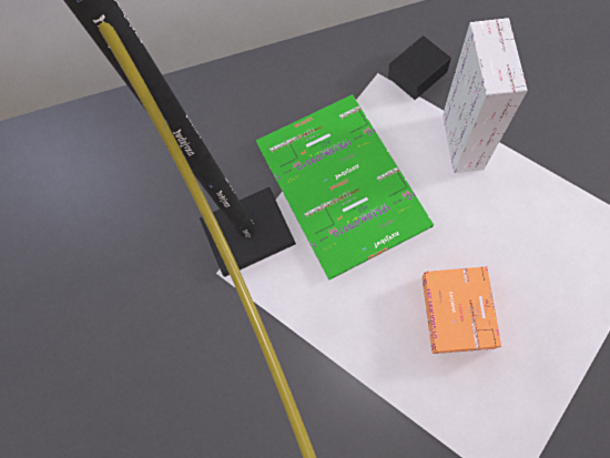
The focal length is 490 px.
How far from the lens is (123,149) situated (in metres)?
0.681

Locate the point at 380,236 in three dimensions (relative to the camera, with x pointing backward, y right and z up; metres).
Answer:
(-0.589, 0.093, -0.010)

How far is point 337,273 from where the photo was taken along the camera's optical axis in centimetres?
58.0

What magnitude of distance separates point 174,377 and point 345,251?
0.248 metres

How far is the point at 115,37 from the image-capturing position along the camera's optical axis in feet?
0.888

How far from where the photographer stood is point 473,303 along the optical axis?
53.2cm

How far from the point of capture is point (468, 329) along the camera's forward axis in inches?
20.59

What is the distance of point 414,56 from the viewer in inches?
25.28

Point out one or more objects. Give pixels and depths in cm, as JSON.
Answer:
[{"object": "book", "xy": [343, 186], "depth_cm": 61.6}, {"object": "box", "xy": [418, 67], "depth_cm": 63.6}]

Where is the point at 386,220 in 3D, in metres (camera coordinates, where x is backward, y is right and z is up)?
(-0.595, 0.101, 0.011)

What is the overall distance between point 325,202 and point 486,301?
0.224 metres

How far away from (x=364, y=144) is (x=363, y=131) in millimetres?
20

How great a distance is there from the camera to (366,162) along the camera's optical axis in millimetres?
624

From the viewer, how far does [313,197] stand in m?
0.615
